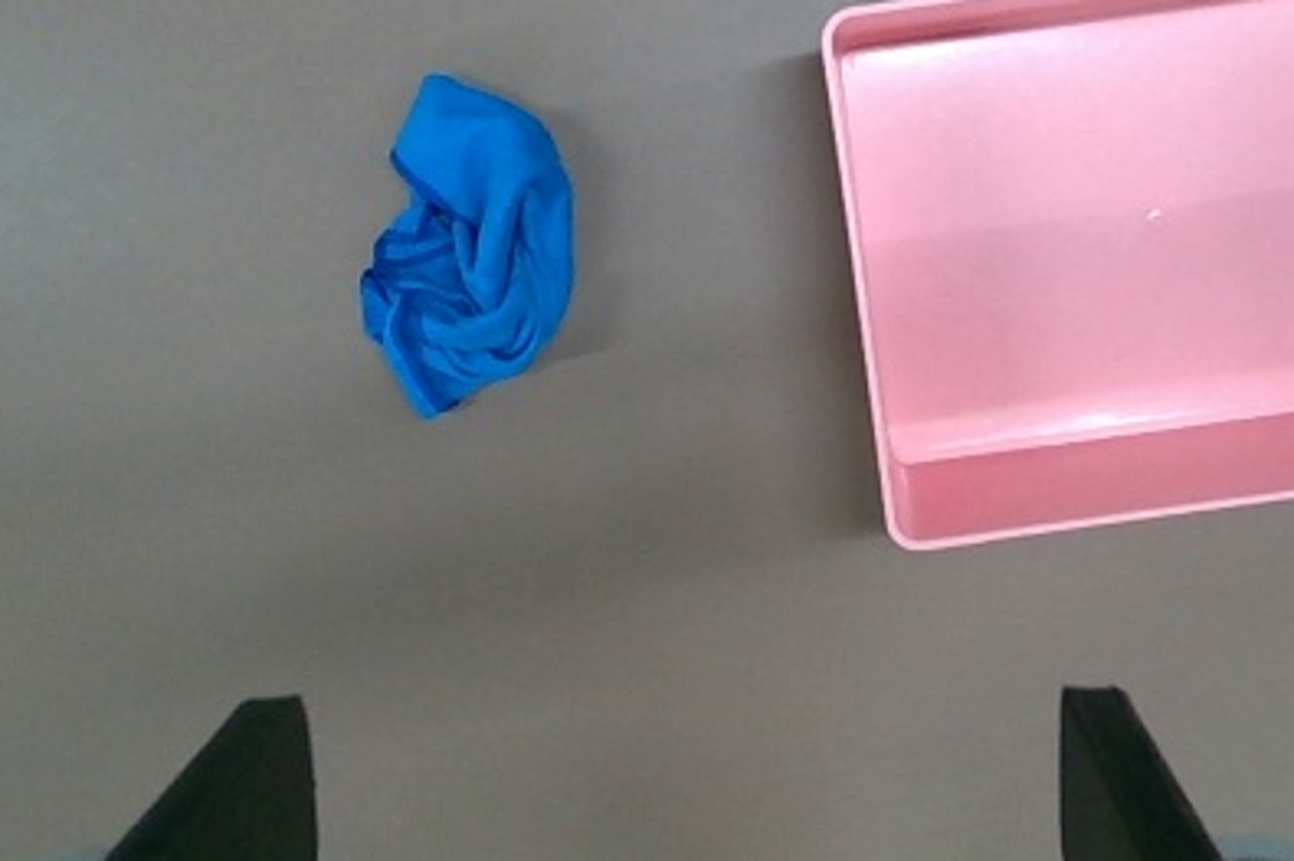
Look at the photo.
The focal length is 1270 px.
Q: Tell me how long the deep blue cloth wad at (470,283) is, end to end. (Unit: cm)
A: Around 16.3 cm.
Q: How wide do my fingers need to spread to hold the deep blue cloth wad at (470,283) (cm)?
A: Around 9.8 cm.
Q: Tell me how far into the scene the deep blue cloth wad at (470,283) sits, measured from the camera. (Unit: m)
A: Around 0.616 m.
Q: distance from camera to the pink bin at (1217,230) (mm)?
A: Around 641 mm.
